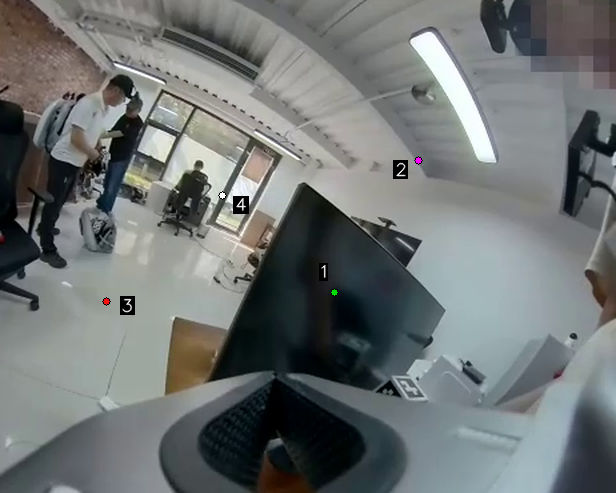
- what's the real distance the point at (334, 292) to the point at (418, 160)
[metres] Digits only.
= 3.049
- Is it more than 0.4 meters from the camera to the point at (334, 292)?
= No.
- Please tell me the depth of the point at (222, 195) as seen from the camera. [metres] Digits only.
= 4.967
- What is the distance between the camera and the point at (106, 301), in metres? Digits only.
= 1.023
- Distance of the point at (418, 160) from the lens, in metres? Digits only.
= 2.610
